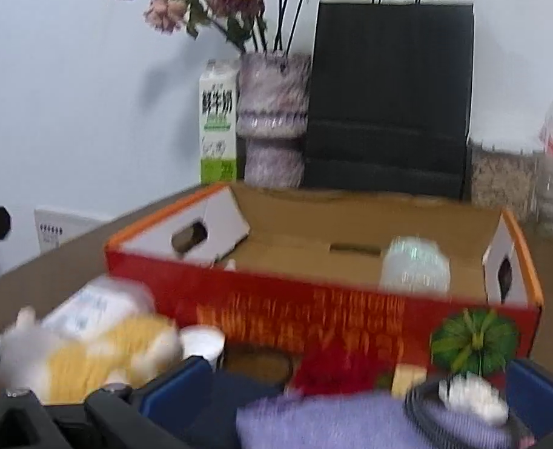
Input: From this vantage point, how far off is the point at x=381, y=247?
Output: I'd estimate 51.7 cm.
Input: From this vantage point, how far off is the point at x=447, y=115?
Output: I'd estimate 63.2 cm.
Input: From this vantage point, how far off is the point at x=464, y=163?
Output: I'd estimate 63.8 cm.
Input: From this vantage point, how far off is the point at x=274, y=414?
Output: I'd estimate 22.8 cm.
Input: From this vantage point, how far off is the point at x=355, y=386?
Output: I'd estimate 25.4 cm.
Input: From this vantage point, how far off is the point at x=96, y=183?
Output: I'd estimate 118.9 cm.
